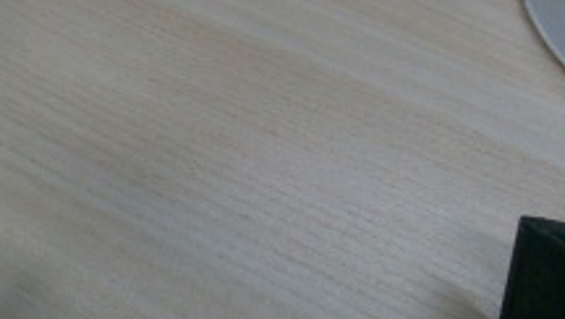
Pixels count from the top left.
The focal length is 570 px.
Comparing how far the spot at column 241, row 294 and the spot at column 511, row 37 are from the camera, the nearer is the spot at column 241, row 294.
The camera depth at the spot at column 317, row 24 is 0.14 m.
The spot at column 312, row 239 sits 0.11 m from the camera.
